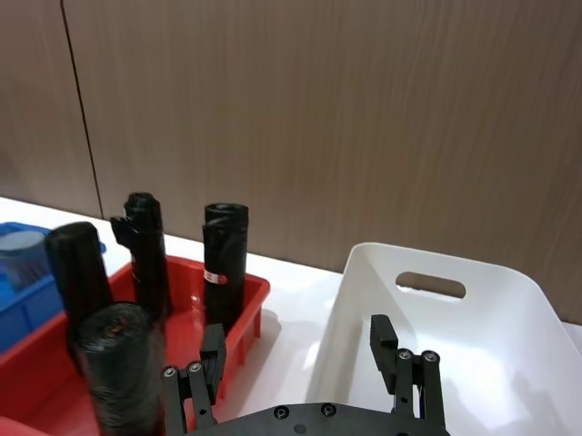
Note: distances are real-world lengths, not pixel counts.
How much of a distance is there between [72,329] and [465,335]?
423 mm

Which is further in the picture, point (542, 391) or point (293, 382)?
point (293, 382)

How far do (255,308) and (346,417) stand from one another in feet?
0.91

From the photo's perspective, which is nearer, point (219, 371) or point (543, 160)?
point (219, 371)

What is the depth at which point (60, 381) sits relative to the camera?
1.141 ft

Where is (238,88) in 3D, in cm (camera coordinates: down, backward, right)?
(-18.4, -50.5, -7.1)

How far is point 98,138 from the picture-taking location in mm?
615

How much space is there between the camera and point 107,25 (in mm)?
527

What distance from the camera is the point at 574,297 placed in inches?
18.58

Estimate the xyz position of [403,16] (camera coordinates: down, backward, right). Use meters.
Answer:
(-0.232, -0.409, 0.131)

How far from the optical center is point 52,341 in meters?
0.33

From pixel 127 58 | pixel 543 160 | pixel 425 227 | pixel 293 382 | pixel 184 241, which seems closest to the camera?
pixel 293 382

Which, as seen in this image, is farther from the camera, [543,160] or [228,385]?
[543,160]

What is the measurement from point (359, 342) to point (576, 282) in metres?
0.30

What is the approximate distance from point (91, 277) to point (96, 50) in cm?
40.8

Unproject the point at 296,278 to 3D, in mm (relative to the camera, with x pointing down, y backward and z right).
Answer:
(93, -556, 12)

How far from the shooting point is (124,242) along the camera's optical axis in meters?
0.39

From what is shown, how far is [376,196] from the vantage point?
505 millimetres

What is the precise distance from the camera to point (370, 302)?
0.45m

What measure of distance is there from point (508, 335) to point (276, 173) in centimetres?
35.7

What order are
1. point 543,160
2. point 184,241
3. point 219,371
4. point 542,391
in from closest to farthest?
point 219,371 → point 542,391 → point 543,160 → point 184,241

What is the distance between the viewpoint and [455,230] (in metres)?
0.49

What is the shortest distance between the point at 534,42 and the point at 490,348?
341mm
